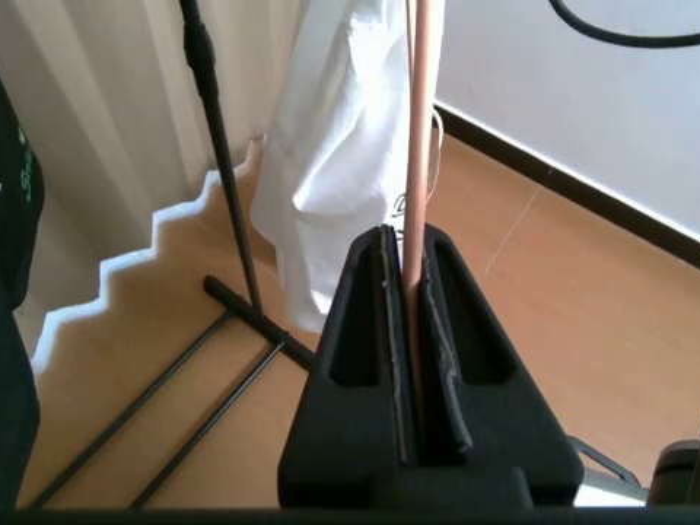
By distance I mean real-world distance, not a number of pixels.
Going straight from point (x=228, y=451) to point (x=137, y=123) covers 77.0 cm.
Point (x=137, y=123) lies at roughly 109.8 cm from the camera.
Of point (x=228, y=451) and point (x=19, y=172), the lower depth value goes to point (x=19, y=172).
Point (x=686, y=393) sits 119.5 cm from the camera.
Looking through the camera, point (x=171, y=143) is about 118.1 cm away.
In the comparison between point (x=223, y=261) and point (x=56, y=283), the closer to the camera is point (x=56, y=283).
